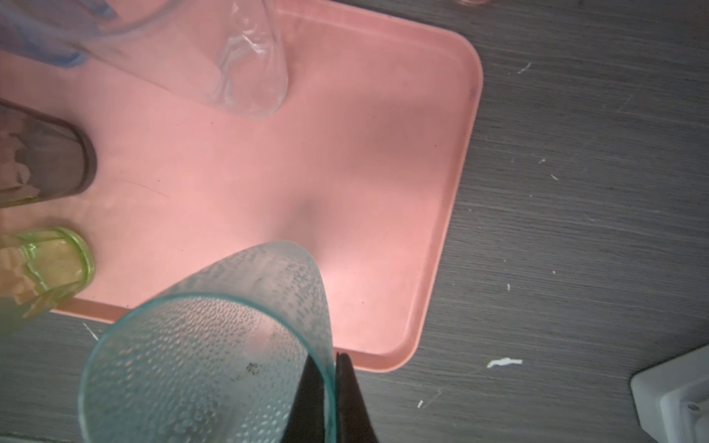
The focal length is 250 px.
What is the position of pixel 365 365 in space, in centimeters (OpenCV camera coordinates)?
(2.4, 12.4, 23.2)

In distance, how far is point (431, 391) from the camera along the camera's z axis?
24.4 cm

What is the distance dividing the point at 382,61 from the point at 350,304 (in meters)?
0.19

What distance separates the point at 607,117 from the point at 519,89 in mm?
79

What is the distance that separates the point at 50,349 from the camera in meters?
0.24

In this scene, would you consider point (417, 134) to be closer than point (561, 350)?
Yes

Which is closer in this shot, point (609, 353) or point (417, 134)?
point (417, 134)

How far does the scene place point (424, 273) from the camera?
222 mm

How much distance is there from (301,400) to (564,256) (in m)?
0.27

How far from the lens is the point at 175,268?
0.728ft

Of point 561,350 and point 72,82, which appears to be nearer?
point 72,82

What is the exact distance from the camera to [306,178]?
211mm

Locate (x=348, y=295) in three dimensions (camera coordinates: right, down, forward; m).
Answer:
(0.008, 0.061, 0.226)

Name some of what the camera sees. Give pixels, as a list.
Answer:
- dimpled teal glass (214, 345)

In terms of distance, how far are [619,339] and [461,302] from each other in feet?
0.52

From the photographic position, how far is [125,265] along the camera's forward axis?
0.728ft

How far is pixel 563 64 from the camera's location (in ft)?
0.66

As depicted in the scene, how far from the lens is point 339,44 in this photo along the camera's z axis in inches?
7.67
